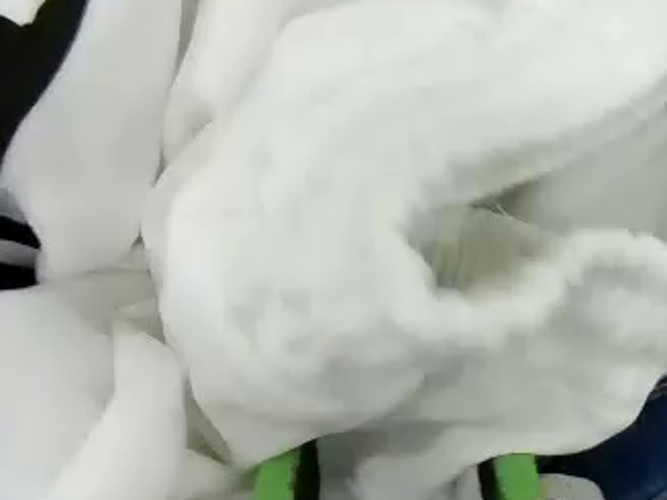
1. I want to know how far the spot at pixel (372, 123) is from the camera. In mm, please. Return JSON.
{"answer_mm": 108}
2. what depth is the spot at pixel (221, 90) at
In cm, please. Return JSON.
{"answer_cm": 11.6}
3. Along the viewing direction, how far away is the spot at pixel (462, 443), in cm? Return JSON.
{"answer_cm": 12.8}
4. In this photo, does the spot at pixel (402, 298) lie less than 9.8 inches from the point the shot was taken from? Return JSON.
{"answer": true}
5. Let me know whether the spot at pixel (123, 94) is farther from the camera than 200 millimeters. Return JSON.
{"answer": false}
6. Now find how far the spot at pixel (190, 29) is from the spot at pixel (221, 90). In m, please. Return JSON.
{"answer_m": 0.013}
